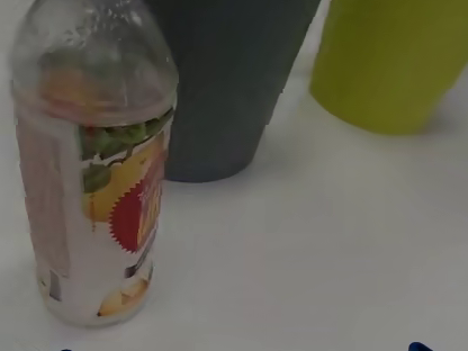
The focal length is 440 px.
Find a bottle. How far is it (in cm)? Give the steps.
Position in the image: (89, 114)
Endpoints: (14, 110), (177, 90)
Size in pixels = sqrt((177 - 14)^2 + (110 - 90)^2) = 164 px
Actual size: about 6.6 cm
Distance from the camera = focal length * actual size / size in pixels = 440 * 6.6 / 164 = 17.7 cm
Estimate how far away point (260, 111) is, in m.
0.348
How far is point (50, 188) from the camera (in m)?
0.191
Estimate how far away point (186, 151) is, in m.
0.346
